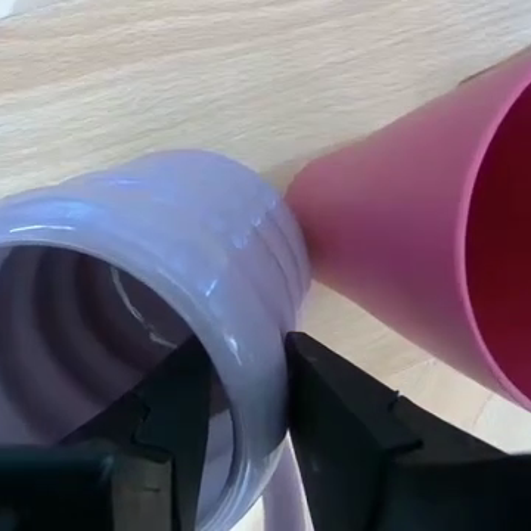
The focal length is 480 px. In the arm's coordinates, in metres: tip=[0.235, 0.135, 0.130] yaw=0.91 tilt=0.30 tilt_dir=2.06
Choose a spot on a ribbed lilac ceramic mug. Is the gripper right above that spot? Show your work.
Ribbed lilac ceramic mug: at (98, 332)
Going straight down, the gripper lands at: (248, 353)
Error right in the picture: about -0.038 m
Error up in the picture: about -0.003 m
Picture right, in the arm's axes = (cos(yaw), sin(yaw)) = (cos(0.91), sin(0.91)) = (0.614, 0.790)
Picture up, in the arm's axes = (-sin(yaw), cos(yaw)) = (-0.790, 0.614)
Move = error right * picture right + error up * picture up = -0.038 * (0.614, 0.790) + (-0.003) * (-0.790, 0.614) = (-0.021, -0.032) m
Target = tip + move = (0.235, 0.135) + (-0.021, -0.032) = (0.214, 0.103) m
Distance to move = sqrt((-0.021)^2 + (-0.032)^2) = 0.038 m
Lined up (within 0.02 m)? 0.038 >= 0.02, so no
